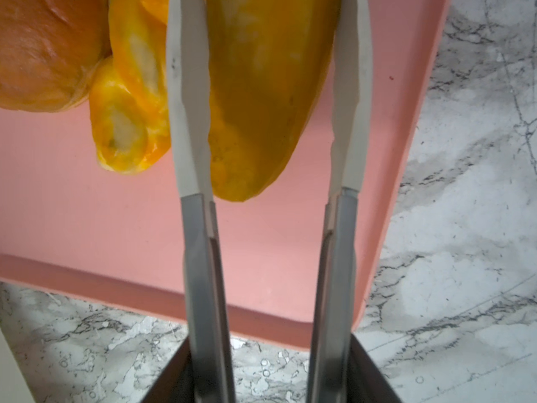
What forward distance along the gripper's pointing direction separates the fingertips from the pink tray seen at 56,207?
Around 10.3 cm to go.
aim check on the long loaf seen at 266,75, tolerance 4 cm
No
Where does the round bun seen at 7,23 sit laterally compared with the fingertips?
11.6 cm left or so.
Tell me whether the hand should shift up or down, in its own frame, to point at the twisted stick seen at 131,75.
In the gripper frame, the vertical direction toward the twisted stick seen at 131,75 is up.
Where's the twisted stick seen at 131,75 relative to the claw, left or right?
Left, judging by the image.
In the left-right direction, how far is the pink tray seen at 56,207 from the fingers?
14.2 cm left to line up with the pink tray seen at 56,207.
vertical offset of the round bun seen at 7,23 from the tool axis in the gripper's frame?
The up/down offset of the round bun seen at 7,23 from the tool axis, in gripper coordinates, is 9.2 cm up.
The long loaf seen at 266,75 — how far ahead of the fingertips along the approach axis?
Roughly 5.3 cm.
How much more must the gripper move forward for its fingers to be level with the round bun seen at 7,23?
8.2 cm or so.
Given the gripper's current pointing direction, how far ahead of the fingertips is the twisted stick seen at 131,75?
9.1 cm from the fingertips.
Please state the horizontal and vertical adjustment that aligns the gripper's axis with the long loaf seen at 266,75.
The alignment correction needed for the long loaf seen at 266,75 in the end effector's frame is 0.1 cm left and 7.5 cm up.
